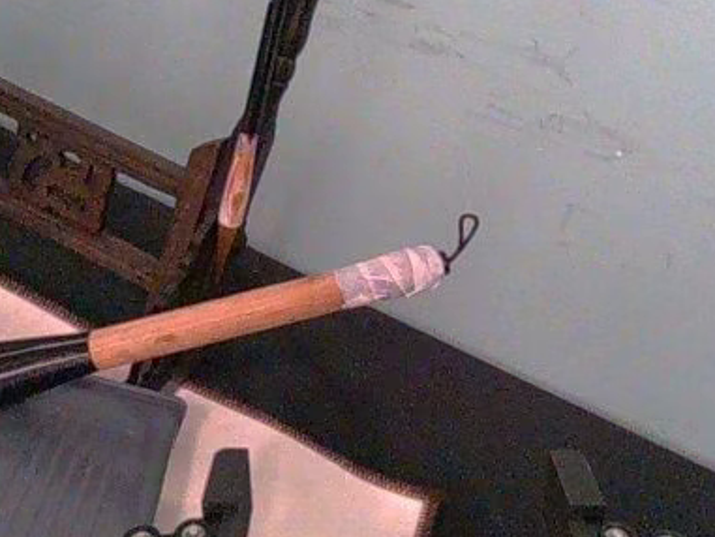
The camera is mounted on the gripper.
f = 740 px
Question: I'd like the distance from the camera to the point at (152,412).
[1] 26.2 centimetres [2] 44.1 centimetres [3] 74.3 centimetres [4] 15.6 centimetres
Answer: 1

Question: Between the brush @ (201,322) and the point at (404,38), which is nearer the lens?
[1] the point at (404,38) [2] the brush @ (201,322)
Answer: 2

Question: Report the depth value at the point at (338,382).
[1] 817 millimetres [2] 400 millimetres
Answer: 2

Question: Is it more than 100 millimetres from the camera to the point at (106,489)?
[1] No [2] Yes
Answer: 2

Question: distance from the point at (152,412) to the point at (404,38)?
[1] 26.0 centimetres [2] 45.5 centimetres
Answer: 1

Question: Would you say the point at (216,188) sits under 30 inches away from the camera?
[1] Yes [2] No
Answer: 1

